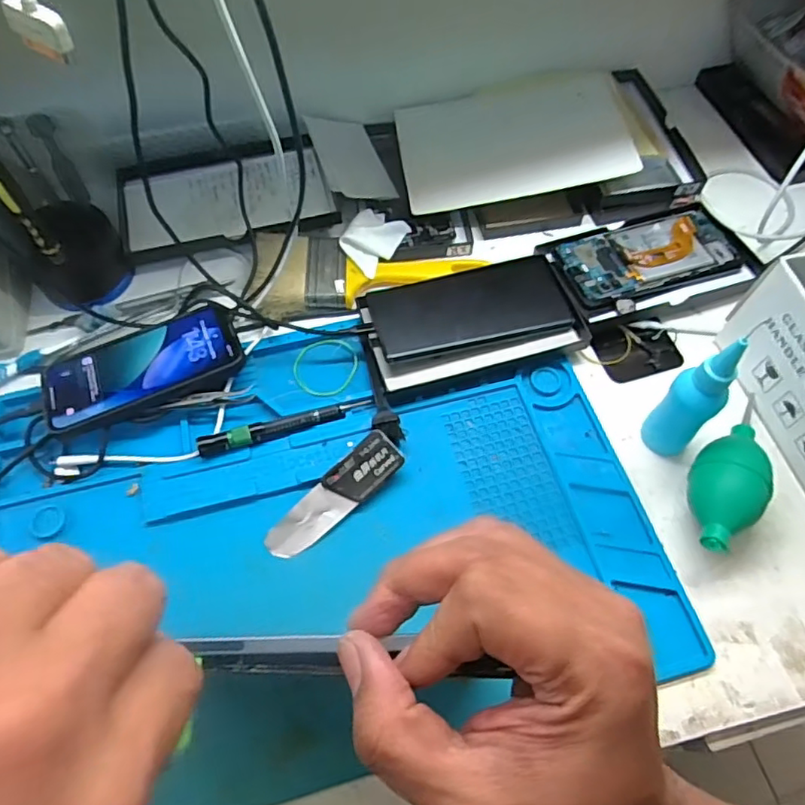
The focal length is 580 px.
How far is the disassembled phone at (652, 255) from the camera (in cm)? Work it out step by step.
Edge pixels: (567, 284), (732, 235)
Actual size parallel to the image plane ≈ 15.4 cm
Apparent size = √((732 - 567)² + (284 - 235)²) = 172 px
Depth = focal length · actual size / apparent size = 580 · 15.4 / 172 = 51.9 cm
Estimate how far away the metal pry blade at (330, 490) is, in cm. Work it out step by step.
Edge pixels: (272, 555), (393, 443)
Actual size parallel to the image plane ≈ 11.8 cm
Apparent size = √((393 - 272)² + (555 - 443)²) = 165 px
Depth = focal length · actual size / apparent size = 580 · 11.8 / 165 = 41.5 cm
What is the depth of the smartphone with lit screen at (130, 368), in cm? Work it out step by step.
Edge pixels: (44, 408), (237, 336)
Actual size parallel to the image plane ≈ 16.1 cm
Apparent size = √((237 - 44)² + (408 - 336)²) = 206 px
Depth = focal length · actual size / apparent size = 580 · 16.1 / 206 = 45.3 cm
